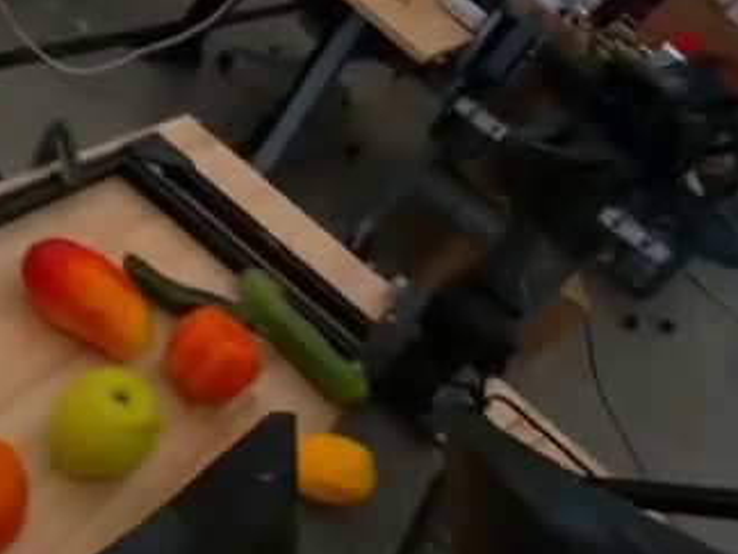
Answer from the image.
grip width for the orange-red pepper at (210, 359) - 7.3 cm
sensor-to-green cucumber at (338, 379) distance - 68.6 cm
